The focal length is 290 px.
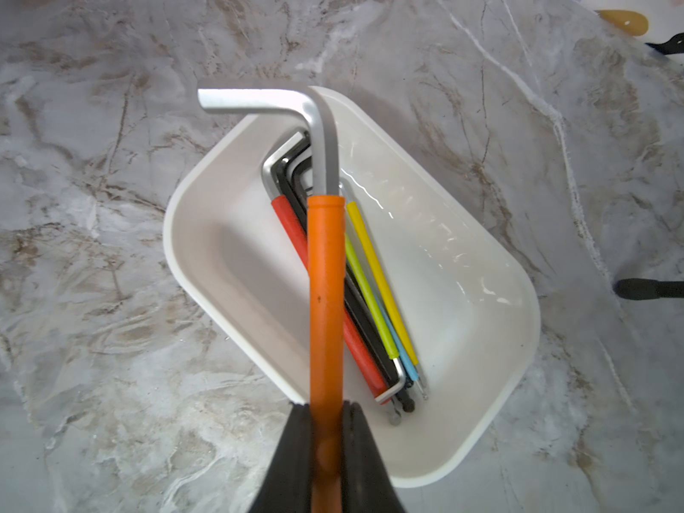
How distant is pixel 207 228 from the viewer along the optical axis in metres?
0.226

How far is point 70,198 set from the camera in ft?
0.771

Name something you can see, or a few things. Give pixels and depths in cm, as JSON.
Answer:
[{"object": "grey-and-white marble-patterned desktop", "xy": [57, 222], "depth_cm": 23.2}, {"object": "long orange-sleeved silver hex key", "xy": [325, 275], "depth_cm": 8.4}, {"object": "shallow glossy white storage box", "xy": [252, 283], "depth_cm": 24.3}]

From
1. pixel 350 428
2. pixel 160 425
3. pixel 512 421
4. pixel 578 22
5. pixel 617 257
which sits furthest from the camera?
pixel 578 22

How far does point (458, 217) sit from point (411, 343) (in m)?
0.108

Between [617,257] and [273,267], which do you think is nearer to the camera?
[273,267]

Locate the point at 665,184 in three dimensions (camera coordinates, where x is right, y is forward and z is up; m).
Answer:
(0.317, 0.299, 0.066)

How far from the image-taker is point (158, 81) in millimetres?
254

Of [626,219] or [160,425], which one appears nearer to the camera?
[160,425]

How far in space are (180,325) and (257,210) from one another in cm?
11.1

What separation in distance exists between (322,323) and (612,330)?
0.322m

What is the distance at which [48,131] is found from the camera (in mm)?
239

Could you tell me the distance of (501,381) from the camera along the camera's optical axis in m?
0.197

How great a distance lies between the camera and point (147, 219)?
0.789 ft

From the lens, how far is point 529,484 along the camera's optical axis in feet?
0.838

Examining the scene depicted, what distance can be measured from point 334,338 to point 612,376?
32.0 centimetres

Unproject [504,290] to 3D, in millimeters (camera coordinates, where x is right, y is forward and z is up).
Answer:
(119, 218, -23)

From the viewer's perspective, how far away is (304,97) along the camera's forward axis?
0.296 ft
